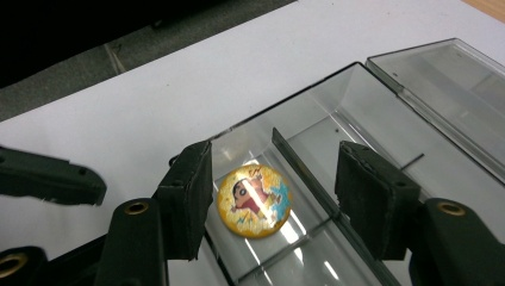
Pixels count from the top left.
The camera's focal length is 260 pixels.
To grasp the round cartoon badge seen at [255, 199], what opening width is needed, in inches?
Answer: 1.7 inches
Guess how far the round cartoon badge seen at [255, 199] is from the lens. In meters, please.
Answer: 0.151 meters
